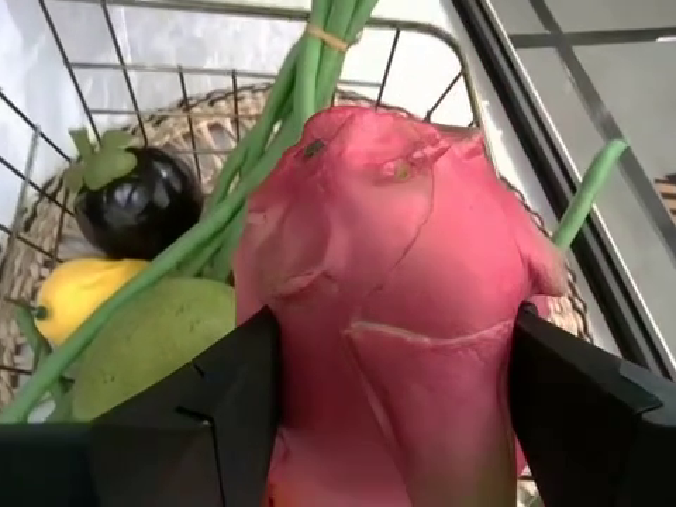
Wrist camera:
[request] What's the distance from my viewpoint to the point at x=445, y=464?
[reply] roughly 8.1 centimeters
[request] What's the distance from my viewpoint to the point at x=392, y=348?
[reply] roughly 7.9 centimeters
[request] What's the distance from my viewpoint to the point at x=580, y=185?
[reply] roughly 17.0 centimeters
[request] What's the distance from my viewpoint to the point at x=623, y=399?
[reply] roughly 6.1 centimeters
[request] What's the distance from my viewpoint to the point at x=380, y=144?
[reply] roughly 9.2 centimeters
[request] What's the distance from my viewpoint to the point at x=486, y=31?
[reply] roughly 38.9 centimeters
